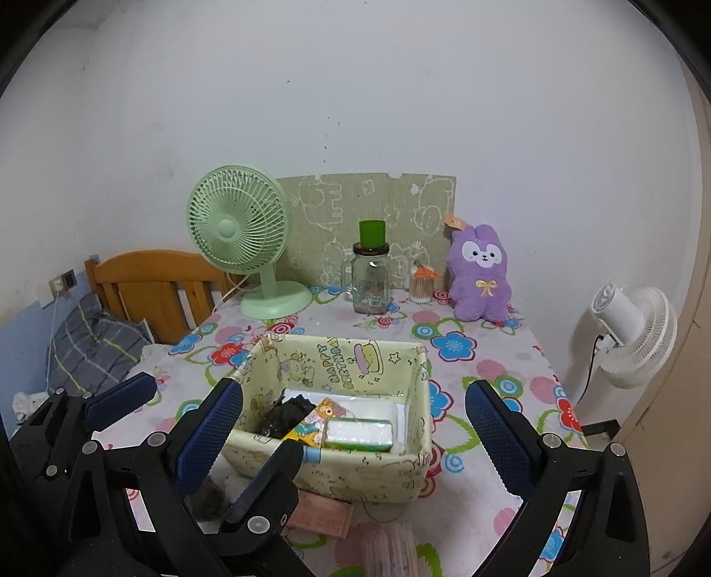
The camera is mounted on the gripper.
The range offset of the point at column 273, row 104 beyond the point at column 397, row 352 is 21cm.
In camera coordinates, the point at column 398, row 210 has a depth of 60cm.
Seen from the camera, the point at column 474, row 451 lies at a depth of 26cm.
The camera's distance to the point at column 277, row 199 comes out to 43cm.
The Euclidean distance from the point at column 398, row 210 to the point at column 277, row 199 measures 29cm.
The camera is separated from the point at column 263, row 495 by 7cm.
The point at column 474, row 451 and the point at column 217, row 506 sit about 29cm from each other.
